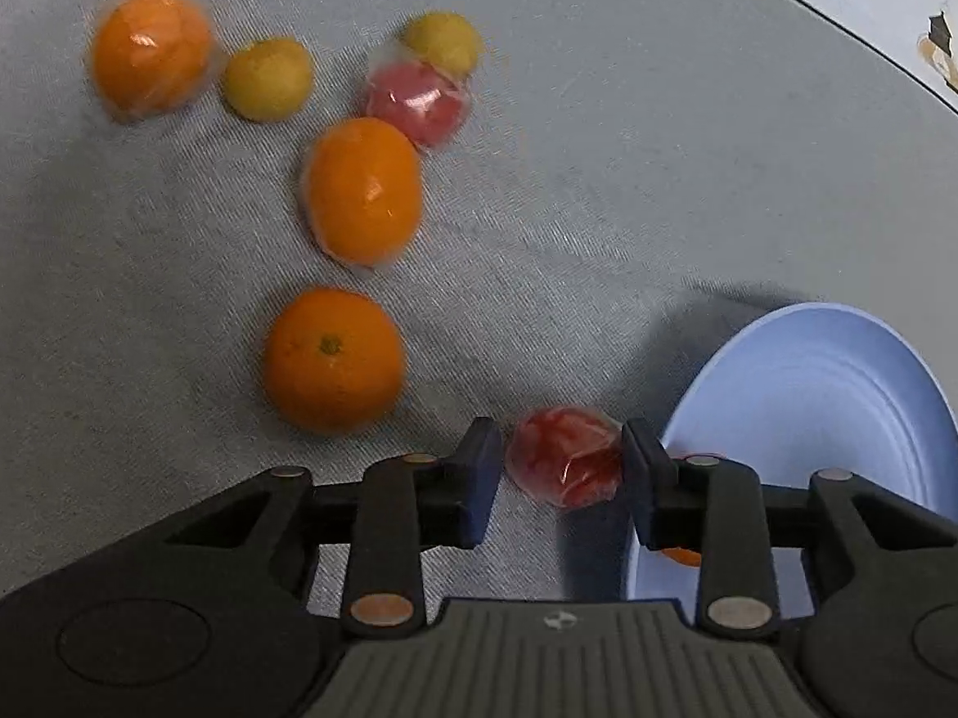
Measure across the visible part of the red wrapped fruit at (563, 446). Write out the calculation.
Real span ≈ 2.6 cm
Edges: (563, 407), (563, 509)
Span in the image = 509 − 407 = 102 px
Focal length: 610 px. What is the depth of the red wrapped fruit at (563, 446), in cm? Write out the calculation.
Distance = focal length × real span ÷ span in the image = 610 × 2.6 ÷ 102 = 15.5 cm
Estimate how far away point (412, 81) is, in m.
0.17
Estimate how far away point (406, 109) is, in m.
0.17
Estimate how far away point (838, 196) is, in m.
0.28
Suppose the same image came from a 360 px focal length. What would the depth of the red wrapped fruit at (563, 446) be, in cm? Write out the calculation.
Distance = focal length × real span ÷ span in the image = 360 × 2.6 ÷ 102 = 9.2 cm
